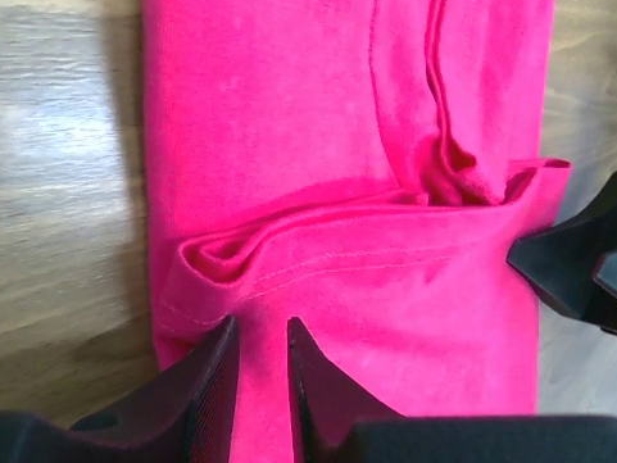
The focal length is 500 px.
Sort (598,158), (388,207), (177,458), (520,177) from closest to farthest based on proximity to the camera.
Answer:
(177,458)
(388,207)
(520,177)
(598,158)

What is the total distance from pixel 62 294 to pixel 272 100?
0.077 m

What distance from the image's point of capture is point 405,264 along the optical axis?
0.195m

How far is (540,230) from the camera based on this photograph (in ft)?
0.973

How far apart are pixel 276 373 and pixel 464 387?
0.421 feet

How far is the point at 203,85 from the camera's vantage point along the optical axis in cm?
12.8

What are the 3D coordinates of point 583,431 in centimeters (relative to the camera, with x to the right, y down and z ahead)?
(1.8, 1.3, 3.2)

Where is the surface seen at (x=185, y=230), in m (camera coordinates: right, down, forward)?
(-0.032, 0.000, 0.130)

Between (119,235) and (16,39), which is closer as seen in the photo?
(16,39)

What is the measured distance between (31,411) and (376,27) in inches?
6.11

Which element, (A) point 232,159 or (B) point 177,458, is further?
(A) point 232,159

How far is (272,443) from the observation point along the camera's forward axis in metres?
0.158

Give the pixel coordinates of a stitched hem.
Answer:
[380, 248]

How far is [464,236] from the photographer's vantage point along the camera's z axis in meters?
0.210

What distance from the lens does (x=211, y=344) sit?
0.378 feet

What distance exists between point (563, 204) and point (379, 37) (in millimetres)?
223

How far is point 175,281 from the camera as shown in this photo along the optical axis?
4.95 inches

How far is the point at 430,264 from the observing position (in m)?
0.208
